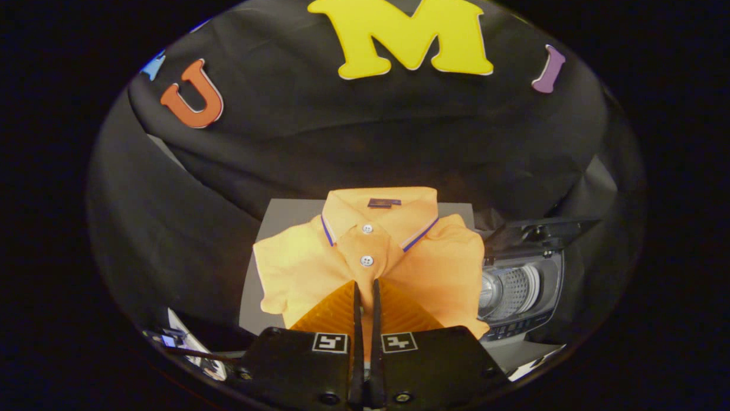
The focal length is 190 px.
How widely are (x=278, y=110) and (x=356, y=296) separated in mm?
533

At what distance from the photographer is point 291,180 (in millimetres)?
781

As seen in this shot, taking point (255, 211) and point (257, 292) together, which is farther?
point (255, 211)

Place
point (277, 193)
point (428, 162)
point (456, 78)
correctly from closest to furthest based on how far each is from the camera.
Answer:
point (456, 78) < point (428, 162) < point (277, 193)

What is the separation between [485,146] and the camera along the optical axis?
0.564 m

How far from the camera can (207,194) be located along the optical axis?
651 millimetres

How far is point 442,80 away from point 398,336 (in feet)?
1.650

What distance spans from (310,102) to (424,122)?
1.041 feet

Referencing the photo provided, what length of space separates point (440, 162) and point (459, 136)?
0.156 meters

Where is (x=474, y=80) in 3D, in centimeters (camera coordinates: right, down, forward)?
(26.1, -34.9, 29.8)

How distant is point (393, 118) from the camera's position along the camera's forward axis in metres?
0.464

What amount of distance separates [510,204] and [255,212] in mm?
1461

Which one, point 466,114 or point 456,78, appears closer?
point 456,78

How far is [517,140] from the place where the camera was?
0.504 meters

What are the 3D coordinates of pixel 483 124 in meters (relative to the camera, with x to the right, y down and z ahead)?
(0.369, -0.295, 0.459)

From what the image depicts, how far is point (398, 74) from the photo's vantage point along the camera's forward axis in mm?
316

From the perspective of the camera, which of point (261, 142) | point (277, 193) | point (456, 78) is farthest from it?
point (277, 193)

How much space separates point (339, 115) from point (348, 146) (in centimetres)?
14.2

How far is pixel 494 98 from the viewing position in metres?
0.347

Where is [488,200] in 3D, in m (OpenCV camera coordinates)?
(0.756, -0.037, 0.985)

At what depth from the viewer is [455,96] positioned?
36.4 cm

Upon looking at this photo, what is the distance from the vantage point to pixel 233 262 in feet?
2.626
